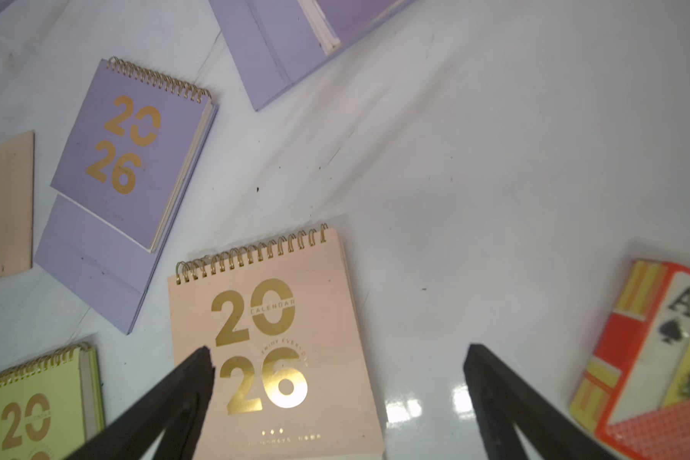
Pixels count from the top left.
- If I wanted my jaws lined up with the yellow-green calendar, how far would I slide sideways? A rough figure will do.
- left 264mm
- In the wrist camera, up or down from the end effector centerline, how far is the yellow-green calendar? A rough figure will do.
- down 153mm
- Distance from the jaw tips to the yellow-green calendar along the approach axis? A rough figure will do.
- roughly 70mm
